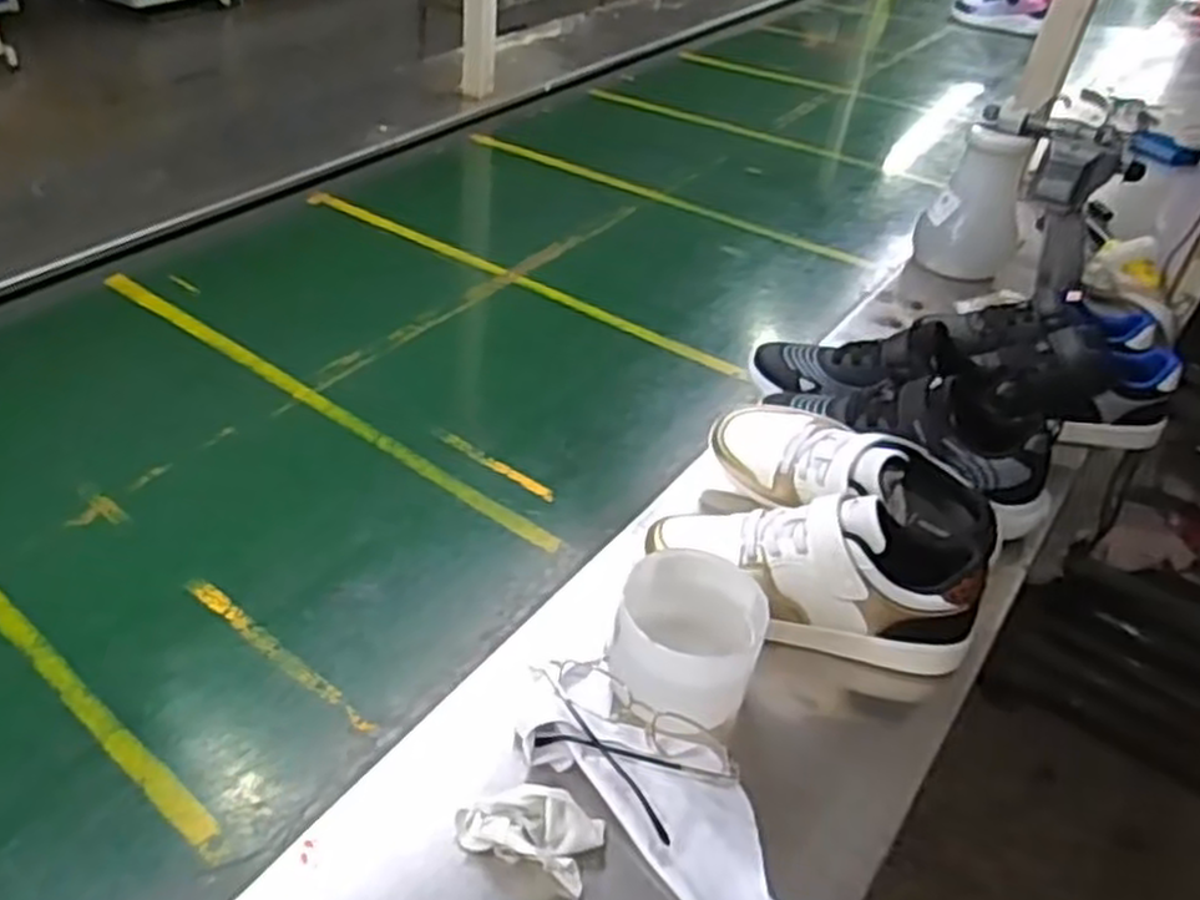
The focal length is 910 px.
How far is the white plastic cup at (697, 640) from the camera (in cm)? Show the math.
Edges: (714, 555), (656, 712)
Real size ≈ 11.1 cm
Size in the image = √((714 - 656)² + (712 - 555)²) = 167 px
Distance = focal length × real size / size in the image = 910 × 11.1 / 167 = 60.5 cm
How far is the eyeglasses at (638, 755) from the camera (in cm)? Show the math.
Edges: (556, 660), (719, 780)
Real size ≈ 13.0 cm
Size in the image = √((719 - 556)² + (780 - 660)²) = 202 px
Distance = focal length × real size / size in the image = 910 × 13.0 / 202 = 58.6 cm
